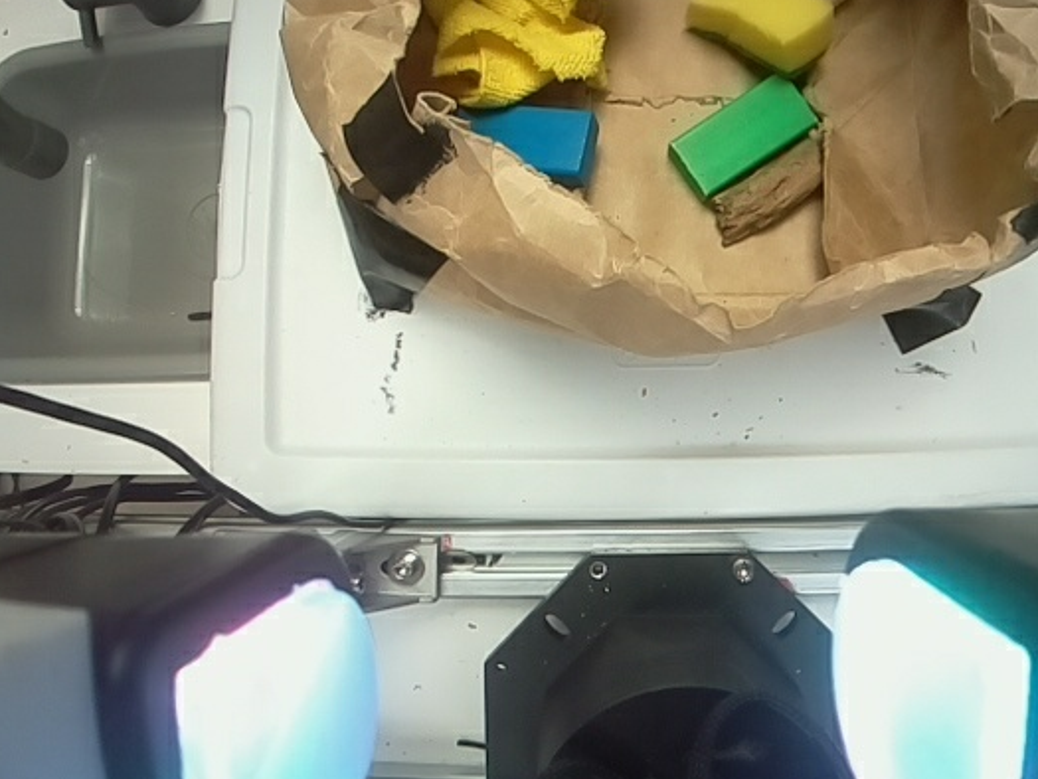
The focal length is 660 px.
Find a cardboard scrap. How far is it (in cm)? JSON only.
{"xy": [764, 198], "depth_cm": 28.4}
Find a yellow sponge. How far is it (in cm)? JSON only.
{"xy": [760, 10], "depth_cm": 26.8}
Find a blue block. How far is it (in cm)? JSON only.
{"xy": [540, 141], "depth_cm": 27.6}
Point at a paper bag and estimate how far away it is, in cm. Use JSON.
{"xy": [574, 244], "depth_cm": 17.2}
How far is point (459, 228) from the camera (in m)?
0.187
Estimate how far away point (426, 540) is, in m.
0.279
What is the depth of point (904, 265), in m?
0.164
